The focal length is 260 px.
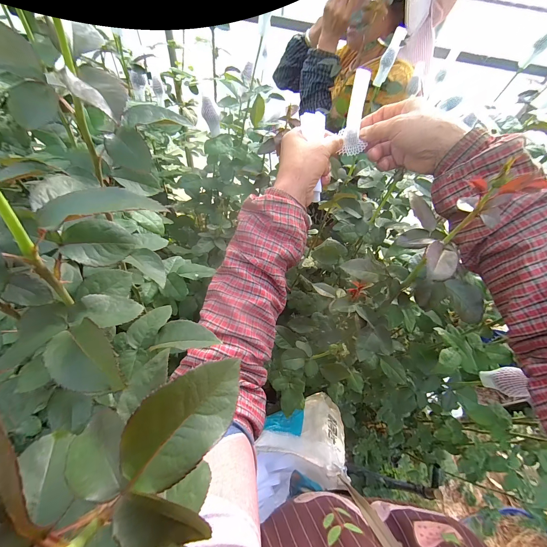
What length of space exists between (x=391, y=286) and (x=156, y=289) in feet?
0.930

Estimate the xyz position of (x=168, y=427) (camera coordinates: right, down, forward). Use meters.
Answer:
(-0.041, 0.061, 0.100)

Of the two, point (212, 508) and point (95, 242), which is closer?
point (95, 242)

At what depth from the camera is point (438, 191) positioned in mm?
288

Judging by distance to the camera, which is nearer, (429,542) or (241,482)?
(241,482)

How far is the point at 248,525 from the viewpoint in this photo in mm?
179

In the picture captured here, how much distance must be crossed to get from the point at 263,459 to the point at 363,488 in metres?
0.631

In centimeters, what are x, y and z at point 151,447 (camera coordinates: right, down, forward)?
(-4.6, 6.7, 9.8)

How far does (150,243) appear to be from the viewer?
0.842 feet

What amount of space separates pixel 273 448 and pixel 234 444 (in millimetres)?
277

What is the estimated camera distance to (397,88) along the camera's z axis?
0.684 metres

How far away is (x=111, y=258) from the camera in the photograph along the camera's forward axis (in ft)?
0.460

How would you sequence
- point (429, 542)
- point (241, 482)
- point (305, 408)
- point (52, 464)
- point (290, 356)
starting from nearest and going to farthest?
1. point (52, 464)
2. point (241, 482)
3. point (429, 542)
4. point (290, 356)
5. point (305, 408)

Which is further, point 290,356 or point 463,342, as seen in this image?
point 463,342

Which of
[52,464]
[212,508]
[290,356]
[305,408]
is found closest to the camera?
[52,464]

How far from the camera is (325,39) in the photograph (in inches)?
26.59

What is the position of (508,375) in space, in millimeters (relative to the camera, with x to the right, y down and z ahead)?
(312, 136, 339)

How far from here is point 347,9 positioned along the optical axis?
1.999ft

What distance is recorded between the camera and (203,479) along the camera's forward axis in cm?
14.5

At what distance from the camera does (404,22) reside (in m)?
0.639

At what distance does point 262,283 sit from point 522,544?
1.647 m

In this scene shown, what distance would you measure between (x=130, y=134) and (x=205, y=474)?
221mm

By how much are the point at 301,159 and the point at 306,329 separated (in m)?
0.263
